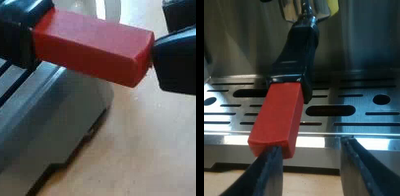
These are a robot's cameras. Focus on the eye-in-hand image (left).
Query: Depth estimate for point (62, 71), please. Round it.
Result: ~39 centimetres.
Query: What is the depth value of point (33, 40)? Round it.
Result: ~25 centimetres.
Query: Is point (180, 46) farther from the camera than point (9, 67), or is it the other way around?
Result: Point (9, 67).
Query: Quick check: how far is point (9, 67) from point (62, 148)? Round it.
Result: ~6 centimetres.
